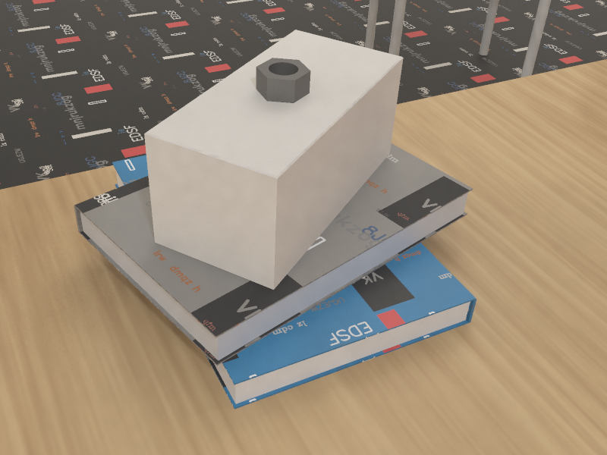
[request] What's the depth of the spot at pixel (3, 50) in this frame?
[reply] 2.229 m
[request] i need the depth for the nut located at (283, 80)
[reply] 0.383 m
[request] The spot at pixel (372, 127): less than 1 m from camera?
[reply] yes
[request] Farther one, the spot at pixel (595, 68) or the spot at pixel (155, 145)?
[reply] the spot at pixel (595, 68)
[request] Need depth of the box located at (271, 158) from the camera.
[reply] 0.346 m
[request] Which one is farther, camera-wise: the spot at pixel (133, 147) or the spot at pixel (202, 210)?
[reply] the spot at pixel (133, 147)
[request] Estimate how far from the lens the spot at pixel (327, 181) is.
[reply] 0.396 m
